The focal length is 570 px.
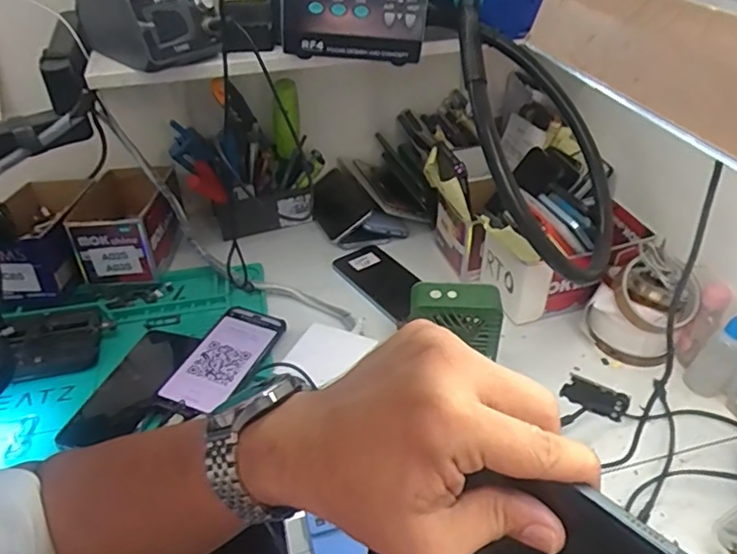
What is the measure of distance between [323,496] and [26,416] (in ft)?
1.61

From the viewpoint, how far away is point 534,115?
806 millimetres

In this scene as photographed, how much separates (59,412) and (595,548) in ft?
1.80

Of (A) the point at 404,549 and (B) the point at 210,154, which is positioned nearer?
(A) the point at 404,549

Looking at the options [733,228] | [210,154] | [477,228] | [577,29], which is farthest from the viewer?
[210,154]

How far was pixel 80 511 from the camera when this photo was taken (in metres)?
0.35

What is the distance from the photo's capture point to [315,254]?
2.694 ft

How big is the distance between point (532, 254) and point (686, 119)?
431mm

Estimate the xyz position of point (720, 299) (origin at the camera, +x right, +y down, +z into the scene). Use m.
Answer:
(0.363, 0.023, 0.594)

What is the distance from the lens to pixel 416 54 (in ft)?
1.99

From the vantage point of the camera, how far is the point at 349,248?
82.0cm

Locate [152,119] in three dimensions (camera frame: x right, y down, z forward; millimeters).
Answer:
(-300, -218, 798)

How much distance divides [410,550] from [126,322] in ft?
1.88

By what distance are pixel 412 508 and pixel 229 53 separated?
1.776 ft

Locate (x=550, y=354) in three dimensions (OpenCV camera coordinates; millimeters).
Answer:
(207, 88, 654)

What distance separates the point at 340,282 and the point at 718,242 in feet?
1.43

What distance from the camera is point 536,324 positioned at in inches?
27.61

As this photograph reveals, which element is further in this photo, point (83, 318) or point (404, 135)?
point (404, 135)

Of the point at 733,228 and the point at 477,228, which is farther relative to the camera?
the point at 477,228

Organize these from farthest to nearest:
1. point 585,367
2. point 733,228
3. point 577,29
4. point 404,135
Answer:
point 404,135
point 585,367
point 733,228
point 577,29

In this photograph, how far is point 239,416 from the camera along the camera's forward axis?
0.28 m

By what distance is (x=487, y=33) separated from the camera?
63.7 cm

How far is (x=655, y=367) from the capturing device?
627mm
